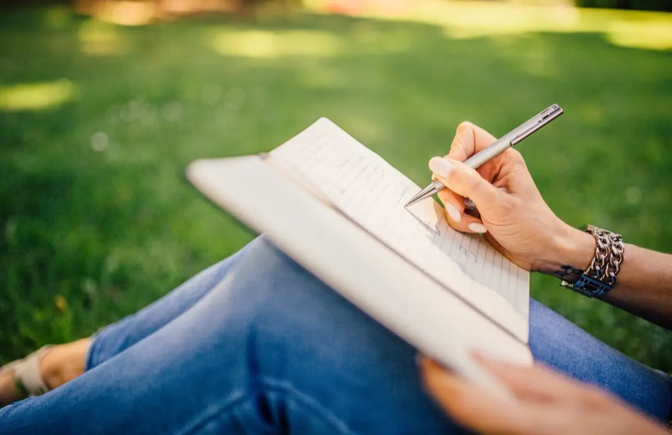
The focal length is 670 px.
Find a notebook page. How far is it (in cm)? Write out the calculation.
Position in the image: (409, 225)
Edges: (294, 136), (526, 314)
Size in the image = √((526 - 294)² + (314 - 136)²) = 292 px
Actual size ≈ 17.8 cm
Distance = focal length · actual size / size in the image = 670 · 17.8 / 292 = 40.8 cm
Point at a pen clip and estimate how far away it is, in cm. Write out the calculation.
Position in the image: (539, 122)
Edges: (510, 144), (560, 107)
Size in the image = √((560 - 510)² + (144 - 107)²) = 62 px
Actual size ≈ 4.5 cm
Distance = focal length · actual size / size in the image = 670 · 4.5 / 62 = 48.6 cm
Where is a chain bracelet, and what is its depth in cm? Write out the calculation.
Position in the image: (600, 264)
Edges: (588, 297), (613, 233)
Size in the image = √((613 - 588)² + (297 - 233)²) = 69 px
Actual size ≈ 4.7 cm
Distance = focal length · actual size / size in the image = 670 · 4.7 / 69 = 45.6 cm
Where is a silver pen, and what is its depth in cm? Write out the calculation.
Position in the image: (493, 150)
Edges: (403, 206), (560, 107)
Size in the image = √((560 - 403)² + (206 - 107)²) = 186 px
Actual size ≈ 13.2 cm
Distance = focal length · actual size / size in the image = 670 · 13.2 / 186 = 47.5 cm
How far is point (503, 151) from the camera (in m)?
0.481
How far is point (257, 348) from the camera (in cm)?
36.1
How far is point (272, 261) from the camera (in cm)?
39.2
